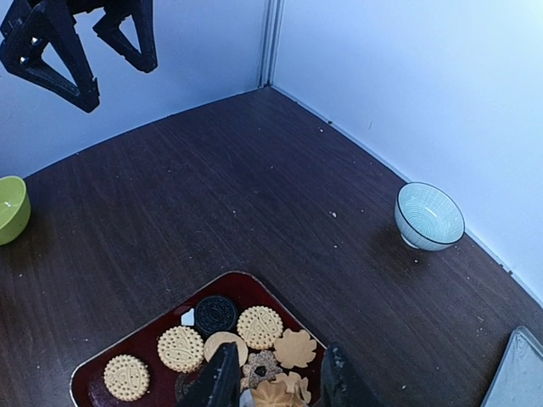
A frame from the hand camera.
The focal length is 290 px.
Point <69, 197> appears at a camera distance of 36 centimetres.
The depth at point <256, 310> is 29 centimetres.
The photo places point <256, 369> at a depth of 25 centimetres.
Looking through the camera, point <444, 25> is about 34 centimetres away.
Point <109, 240> is at a depth of 33 centimetres.
Point <320, 175> is at a depth of 46 centimetres.
The distance between the lens and point <97, 57> is 40 centimetres.
The distance separating point <256, 310> and point <109, 240> is roughly 21 centimetres.
